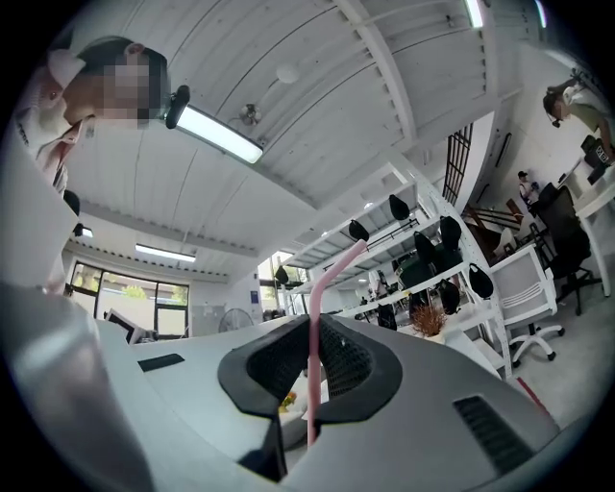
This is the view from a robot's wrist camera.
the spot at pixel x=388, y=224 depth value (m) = 1.74
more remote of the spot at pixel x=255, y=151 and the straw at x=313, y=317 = spot at pixel x=255, y=151
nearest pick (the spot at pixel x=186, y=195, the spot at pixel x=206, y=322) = spot at pixel x=186, y=195
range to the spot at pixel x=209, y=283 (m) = 3.73
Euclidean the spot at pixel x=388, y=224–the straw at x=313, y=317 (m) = 1.95
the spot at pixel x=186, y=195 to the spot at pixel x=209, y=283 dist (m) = 3.04
